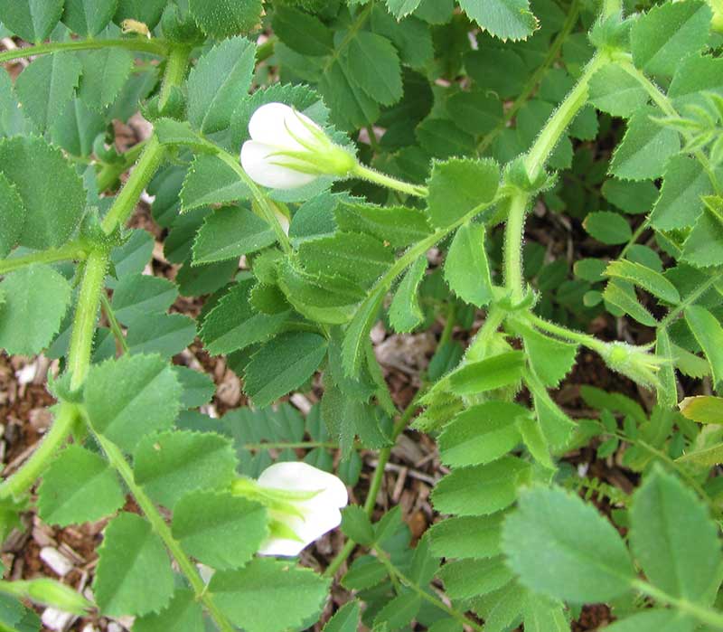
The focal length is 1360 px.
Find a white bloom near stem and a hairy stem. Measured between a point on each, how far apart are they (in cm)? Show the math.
White bloom near stem: pixel (290, 149), depth ≈ 14.0 cm
Hairy stem: pixel (389, 181), depth ≈ 13.9 cm
Gap across the image ≈ 1.1 cm
Depth gap = 14.0 - 13.9 = 0.1 cm
Distance = sqrt(gap across the image^2 + depth gap^2) = sqrt(1.1^2 + 0.1^2) = 1.1 cm
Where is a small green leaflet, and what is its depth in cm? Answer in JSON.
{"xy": [566, 548], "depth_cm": 11.0}
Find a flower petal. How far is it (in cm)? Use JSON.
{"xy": [269, 170], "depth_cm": 14.1}
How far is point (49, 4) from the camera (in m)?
0.16
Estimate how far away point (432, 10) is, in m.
0.18
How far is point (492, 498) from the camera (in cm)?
13.2
